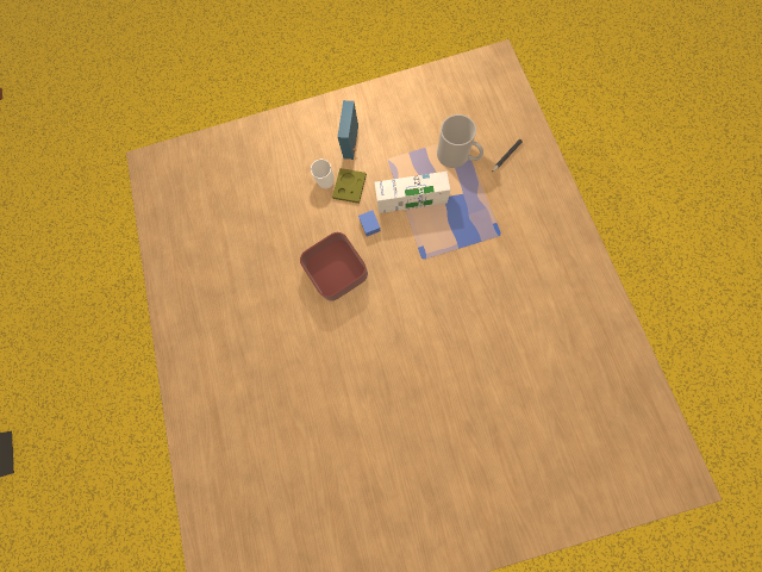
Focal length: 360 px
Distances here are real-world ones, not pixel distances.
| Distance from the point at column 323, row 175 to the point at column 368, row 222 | 20 cm |
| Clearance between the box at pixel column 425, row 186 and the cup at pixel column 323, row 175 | 12 cm |
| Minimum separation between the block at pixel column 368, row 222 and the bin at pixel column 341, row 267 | 5 cm |
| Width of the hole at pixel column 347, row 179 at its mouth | 4 cm |
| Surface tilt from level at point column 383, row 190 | 0 deg |
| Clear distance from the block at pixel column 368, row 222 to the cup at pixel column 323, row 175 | 12 cm |
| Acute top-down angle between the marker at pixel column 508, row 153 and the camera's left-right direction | 47 deg |
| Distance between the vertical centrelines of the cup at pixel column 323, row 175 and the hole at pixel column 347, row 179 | 6 cm |
